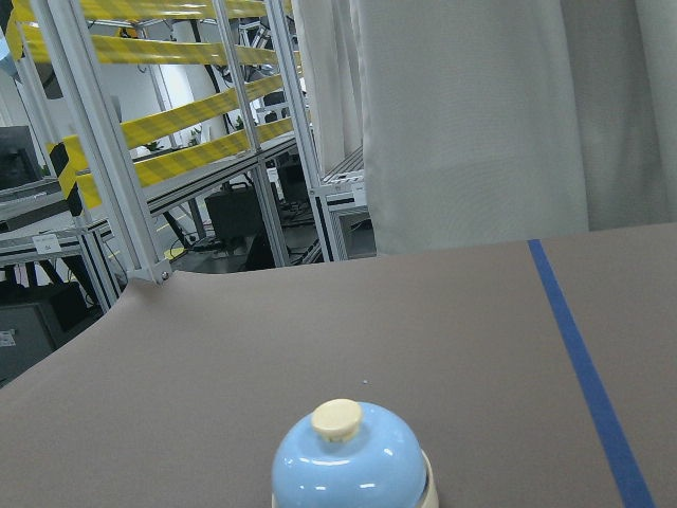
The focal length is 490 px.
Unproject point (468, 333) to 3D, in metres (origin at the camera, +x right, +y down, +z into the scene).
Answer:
(0.085, 0.051, 0.323)

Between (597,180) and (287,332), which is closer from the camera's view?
(287,332)

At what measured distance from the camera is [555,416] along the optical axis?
9.20 inches

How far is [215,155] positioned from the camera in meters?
1.990

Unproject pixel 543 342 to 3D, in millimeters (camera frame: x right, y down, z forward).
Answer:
(123, 52, 295)

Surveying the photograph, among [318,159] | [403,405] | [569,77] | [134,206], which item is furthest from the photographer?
[318,159]

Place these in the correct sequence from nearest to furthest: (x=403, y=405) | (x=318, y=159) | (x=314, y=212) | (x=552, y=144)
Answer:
(x=403, y=405)
(x=552, y=144)
(x=314, y=212)
(x=318, y=159)

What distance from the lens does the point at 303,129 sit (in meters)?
1.065

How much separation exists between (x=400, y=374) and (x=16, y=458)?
0.791 ft

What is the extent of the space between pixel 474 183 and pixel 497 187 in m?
0.046

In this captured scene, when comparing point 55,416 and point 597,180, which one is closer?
point 55,416

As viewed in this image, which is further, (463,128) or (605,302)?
(463,128)

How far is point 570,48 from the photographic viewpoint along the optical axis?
0.883 m

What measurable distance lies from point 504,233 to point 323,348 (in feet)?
2.511

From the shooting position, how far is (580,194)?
0.921 meters

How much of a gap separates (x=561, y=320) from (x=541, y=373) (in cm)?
6.1

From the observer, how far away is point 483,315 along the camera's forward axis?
1.119ft

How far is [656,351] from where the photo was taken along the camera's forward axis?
0.262 m

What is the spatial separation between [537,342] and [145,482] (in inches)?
9.18

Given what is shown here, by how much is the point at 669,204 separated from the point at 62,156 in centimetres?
135.9

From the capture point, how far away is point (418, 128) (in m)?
0.989

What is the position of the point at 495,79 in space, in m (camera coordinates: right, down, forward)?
(0.294, -0.330, 0.920)

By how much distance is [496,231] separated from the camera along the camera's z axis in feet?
3.347
